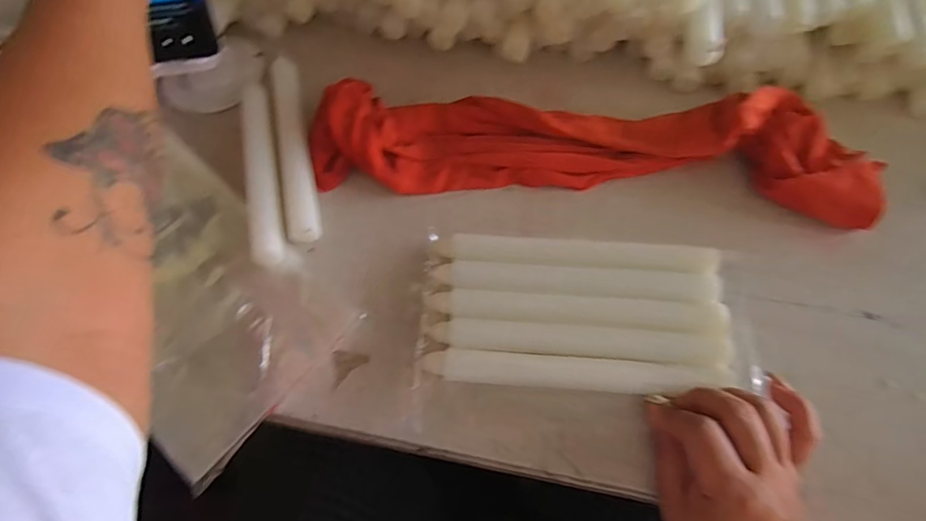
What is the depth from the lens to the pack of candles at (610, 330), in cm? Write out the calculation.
Opposite edges: (415, 346), (755, 334)
Real span across the line of sight ≈ 24.3 cm
Apparent span = √((755 - 415)² + (346 - 334)²) = 340 px
Focal length ≈ 470 px
Distance = focal length · real span / apparent span = 470 · 24.3 / 340 = 33.6 cm
